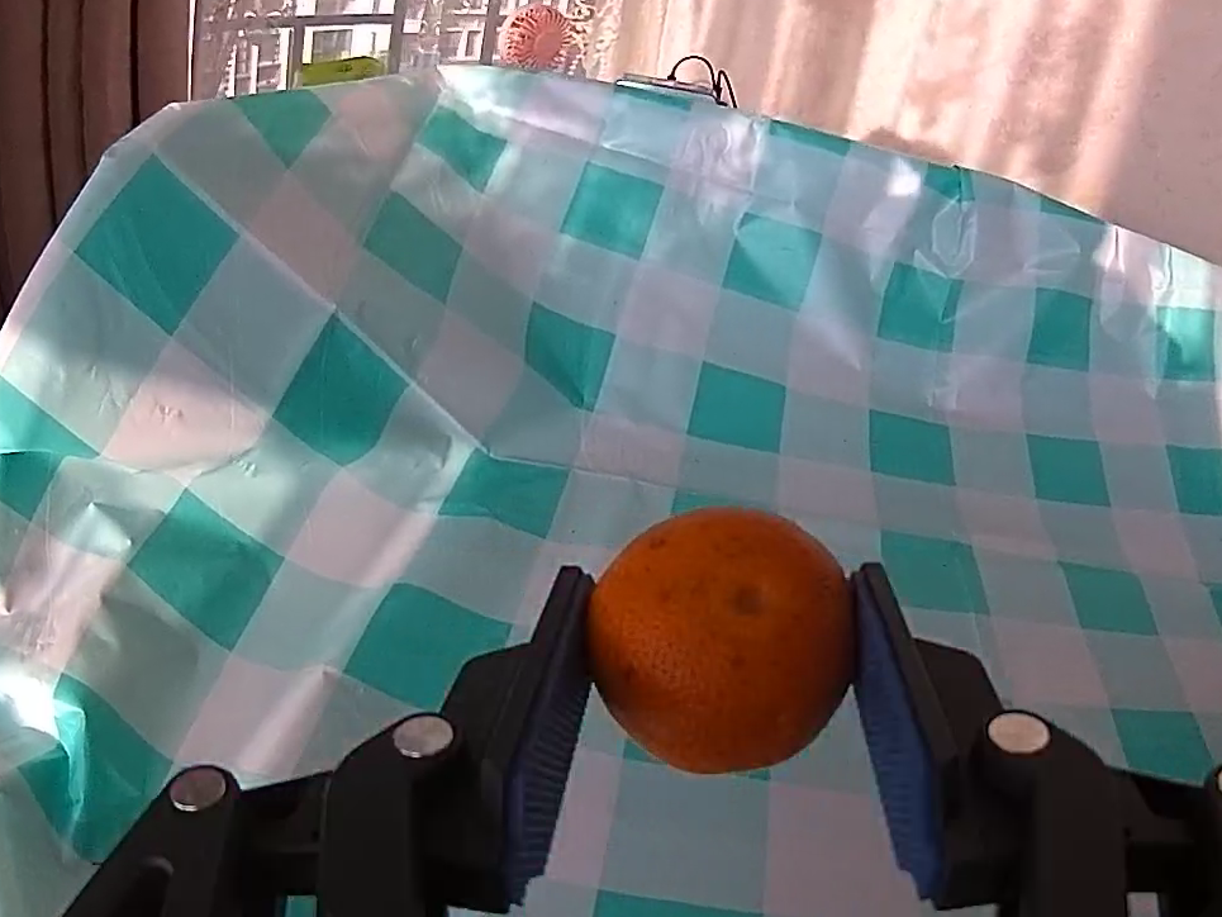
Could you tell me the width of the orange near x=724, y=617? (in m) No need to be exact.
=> 0.04 meters
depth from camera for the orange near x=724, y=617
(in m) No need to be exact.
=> 0.10 meters
